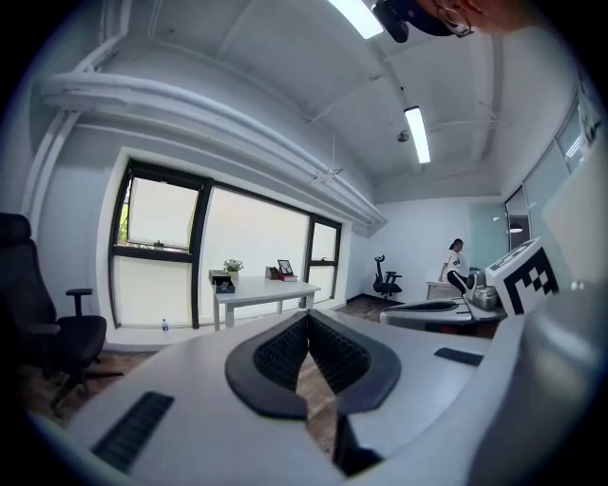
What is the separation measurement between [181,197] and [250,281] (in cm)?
121.2

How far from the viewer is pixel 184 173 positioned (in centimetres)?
117.1

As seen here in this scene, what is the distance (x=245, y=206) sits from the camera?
1741 mm

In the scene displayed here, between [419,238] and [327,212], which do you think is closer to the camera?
[327,212]

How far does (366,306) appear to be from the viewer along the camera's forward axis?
282.9 cm

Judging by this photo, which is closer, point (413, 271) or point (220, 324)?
point (220, 324)

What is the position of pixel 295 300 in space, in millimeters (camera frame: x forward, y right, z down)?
(2331, -154, 993)

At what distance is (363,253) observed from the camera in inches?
133.04

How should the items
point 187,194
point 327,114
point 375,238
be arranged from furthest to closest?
point 375,238 → point 327,114 → point 187,194

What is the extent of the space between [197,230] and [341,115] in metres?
2.61

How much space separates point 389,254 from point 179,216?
3926 mm

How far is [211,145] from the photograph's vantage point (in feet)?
3.65

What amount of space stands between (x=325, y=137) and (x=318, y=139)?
22.4 cm

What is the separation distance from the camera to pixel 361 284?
3419mm

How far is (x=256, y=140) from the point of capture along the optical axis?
108.3 centimetres

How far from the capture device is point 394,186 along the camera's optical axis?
320.6cm

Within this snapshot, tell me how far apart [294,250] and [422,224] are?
9.335 feet

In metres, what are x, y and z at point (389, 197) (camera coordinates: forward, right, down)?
(3.285, 2.178, -1.139)

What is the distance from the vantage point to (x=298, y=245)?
7.803ft

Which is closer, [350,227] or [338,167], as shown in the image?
[338,167]

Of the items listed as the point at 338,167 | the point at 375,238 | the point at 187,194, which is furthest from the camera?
the point at 375,238

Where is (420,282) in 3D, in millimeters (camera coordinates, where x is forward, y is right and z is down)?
(2516, 2455, 860)

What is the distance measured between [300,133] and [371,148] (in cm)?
162.4
